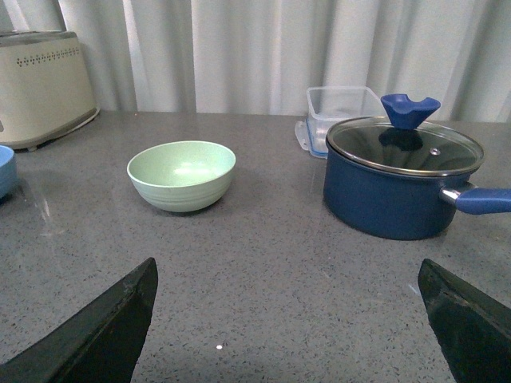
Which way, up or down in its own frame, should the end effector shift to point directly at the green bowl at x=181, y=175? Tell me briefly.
Shift down.
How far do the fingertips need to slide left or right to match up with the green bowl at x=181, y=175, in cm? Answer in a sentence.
The left/right displacement of the green bowl at x=181, y=175 relative to the tool tip is 11.6 cm left.
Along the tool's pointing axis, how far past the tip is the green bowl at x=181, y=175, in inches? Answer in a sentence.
Ignoring sideways offset, the green bowl at x=181, y=175 is ahead of the fingertips along the gripper's pointing direction by 13.1 in.
